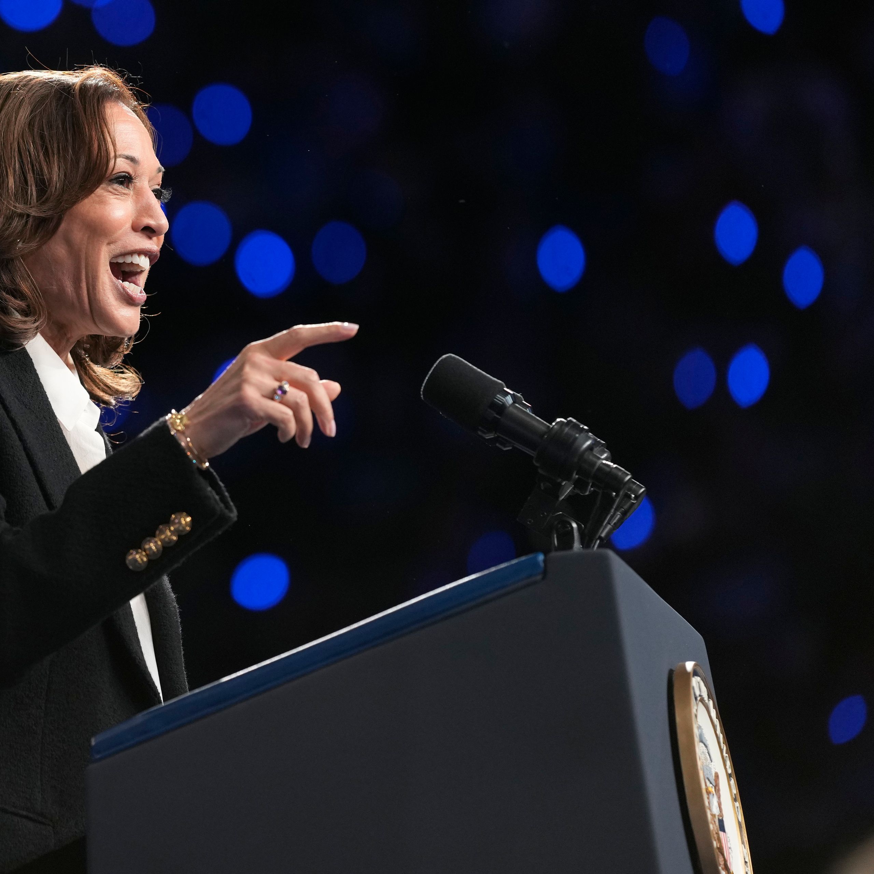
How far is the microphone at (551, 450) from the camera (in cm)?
842.7
